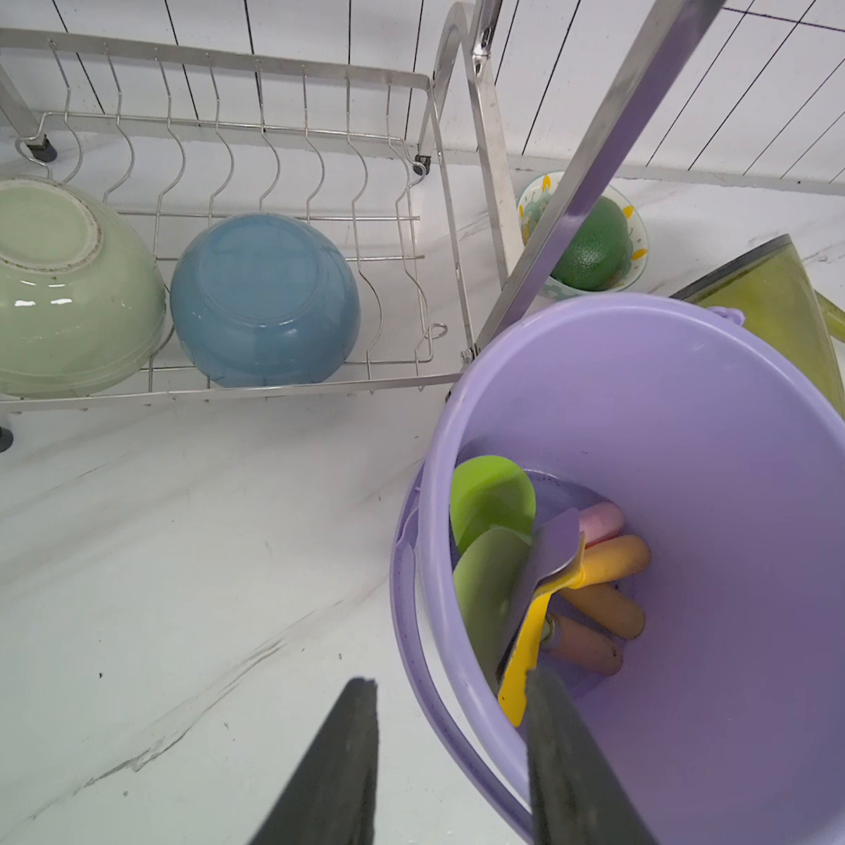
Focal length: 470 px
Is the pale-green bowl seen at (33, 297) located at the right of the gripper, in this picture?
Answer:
No
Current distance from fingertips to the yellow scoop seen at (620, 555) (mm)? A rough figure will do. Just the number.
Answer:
246
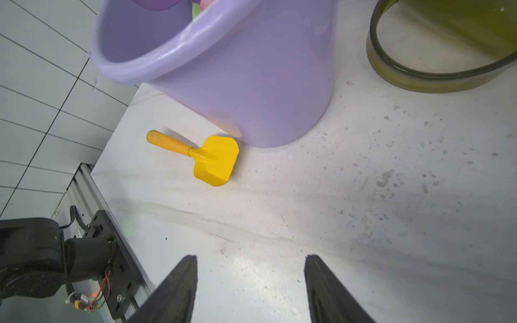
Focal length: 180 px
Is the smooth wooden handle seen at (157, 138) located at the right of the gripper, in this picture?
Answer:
No
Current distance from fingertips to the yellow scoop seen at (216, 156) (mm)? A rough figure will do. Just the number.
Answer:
202
